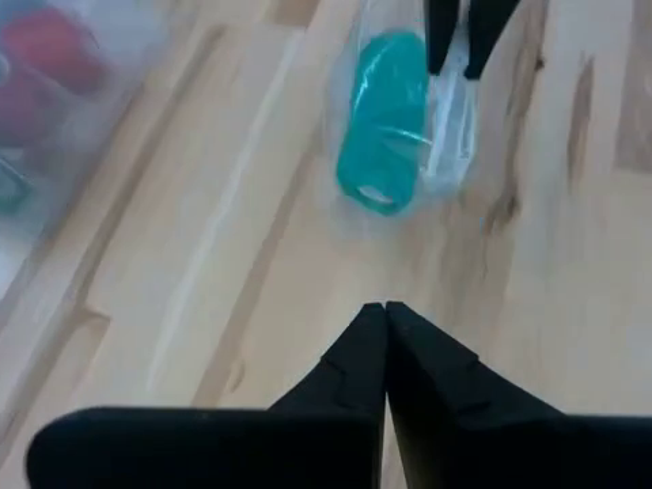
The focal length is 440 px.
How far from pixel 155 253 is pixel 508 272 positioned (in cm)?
21.8

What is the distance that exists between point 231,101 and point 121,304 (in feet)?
0.544

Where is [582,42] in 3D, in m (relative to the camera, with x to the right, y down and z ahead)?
(0.174, -0.137, 0.294)

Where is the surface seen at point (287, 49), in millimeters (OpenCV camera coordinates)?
(-30, -151, 342)

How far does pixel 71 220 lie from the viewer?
31.2cm

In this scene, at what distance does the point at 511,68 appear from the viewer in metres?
0.296

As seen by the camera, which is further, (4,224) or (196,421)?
(4,224)

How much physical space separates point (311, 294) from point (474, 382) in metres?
0.195

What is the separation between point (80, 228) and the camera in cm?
30.8

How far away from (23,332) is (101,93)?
0.176 metres

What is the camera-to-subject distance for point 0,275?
30.4cm

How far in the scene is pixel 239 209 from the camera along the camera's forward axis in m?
0.290

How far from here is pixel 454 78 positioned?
160mm

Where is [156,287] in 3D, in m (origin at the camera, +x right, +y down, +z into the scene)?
(-0.107, 0.027, 0.278)

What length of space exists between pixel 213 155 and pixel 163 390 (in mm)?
160

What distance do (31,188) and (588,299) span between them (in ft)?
1.150

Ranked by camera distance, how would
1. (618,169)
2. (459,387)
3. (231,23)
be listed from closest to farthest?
(459,387) → (618,169) → (231,23)

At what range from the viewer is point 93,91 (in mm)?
318

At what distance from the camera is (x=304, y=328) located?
9.84 inches

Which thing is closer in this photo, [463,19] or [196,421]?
[196,421]

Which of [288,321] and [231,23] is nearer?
[288,321]

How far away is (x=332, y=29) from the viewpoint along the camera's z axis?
34.2cm

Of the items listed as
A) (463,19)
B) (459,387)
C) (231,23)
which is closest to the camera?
(459,387)
